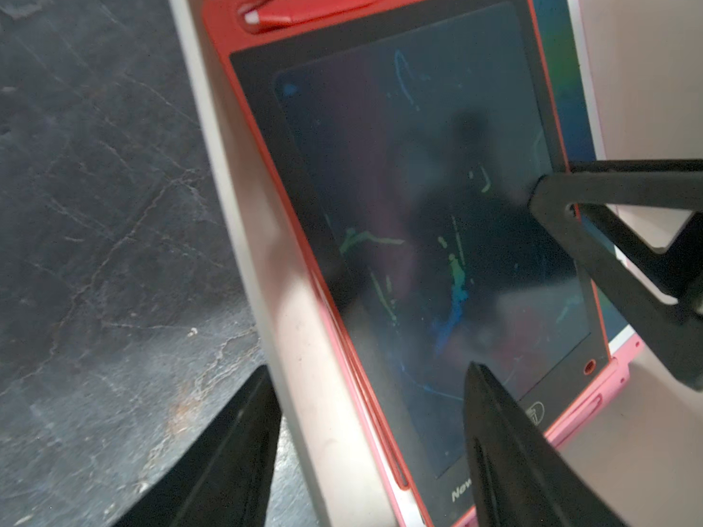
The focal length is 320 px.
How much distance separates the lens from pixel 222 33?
0.089 m

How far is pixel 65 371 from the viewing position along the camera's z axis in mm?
115

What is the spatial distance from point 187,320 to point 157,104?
0.257 ft

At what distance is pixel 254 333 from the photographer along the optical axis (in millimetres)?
137

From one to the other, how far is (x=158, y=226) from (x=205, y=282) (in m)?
0.026

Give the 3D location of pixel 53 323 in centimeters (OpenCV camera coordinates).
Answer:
(-10.1, 1.9, 11.4)

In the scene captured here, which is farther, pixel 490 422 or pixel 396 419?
pixel 396 419

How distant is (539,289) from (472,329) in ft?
0.137

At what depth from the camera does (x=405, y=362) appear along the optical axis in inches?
4.94

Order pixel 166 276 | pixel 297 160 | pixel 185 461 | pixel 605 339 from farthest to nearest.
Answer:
pixel 605 339 > pixel 166 276 > pixel 297 160 > pixel 185 461

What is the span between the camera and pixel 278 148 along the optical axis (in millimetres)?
99

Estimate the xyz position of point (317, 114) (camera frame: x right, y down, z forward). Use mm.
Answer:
(-10, -44, 101)

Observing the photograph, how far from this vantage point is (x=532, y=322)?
0.144 m

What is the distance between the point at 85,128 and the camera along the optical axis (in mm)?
115

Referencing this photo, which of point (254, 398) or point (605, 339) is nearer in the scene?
point (254, 398)

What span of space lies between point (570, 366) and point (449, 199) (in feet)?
0.336

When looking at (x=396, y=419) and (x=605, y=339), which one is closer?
(x=396, y=419)

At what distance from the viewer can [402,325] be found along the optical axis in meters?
0.124

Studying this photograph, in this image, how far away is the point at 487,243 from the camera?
134 millimetres

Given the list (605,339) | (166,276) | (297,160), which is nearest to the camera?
(297,160)

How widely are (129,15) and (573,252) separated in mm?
195

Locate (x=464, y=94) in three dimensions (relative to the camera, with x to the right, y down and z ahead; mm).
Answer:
(43, -61, 118)

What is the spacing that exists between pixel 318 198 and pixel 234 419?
6.5 cm
